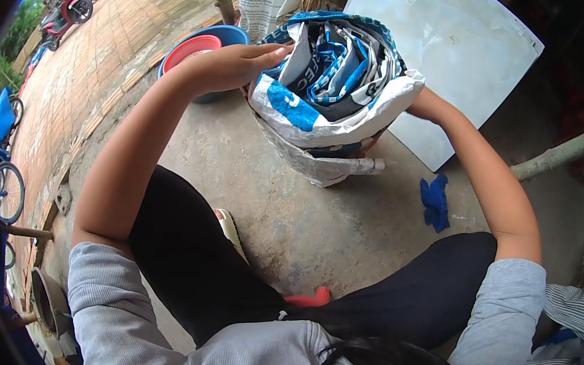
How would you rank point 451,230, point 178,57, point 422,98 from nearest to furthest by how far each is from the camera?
point 422,98, point 451,230, point 178,57

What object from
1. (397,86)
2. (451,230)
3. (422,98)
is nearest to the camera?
(397,86)

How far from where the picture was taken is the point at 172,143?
768mm

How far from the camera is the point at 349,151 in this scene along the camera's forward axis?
256 mm

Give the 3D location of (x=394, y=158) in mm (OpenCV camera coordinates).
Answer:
(349, -84, 690)

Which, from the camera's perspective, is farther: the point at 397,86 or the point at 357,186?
the point at 357,186

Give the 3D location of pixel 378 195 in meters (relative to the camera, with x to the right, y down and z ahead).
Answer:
(0.280, 0.043, 0.671)

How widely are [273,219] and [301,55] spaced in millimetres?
534

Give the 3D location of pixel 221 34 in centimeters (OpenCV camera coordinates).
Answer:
(-32.0, -64.0, 76.3)

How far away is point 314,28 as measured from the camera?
0.252 meters

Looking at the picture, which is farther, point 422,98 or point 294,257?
point 294,257

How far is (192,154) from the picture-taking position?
0.756 m

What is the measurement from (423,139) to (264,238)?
631 mm

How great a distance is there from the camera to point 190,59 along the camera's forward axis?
0.595 ft

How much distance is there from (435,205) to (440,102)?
0.464m

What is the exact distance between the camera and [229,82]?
0.773ft

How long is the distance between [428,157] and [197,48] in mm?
990

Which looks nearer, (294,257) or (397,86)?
(397,86)

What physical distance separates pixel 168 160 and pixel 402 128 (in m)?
0.879

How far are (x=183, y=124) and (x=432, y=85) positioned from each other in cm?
90.9

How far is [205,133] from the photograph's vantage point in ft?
2.549

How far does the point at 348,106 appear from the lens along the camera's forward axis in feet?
0.753

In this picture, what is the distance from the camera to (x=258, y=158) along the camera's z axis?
0.741 metres
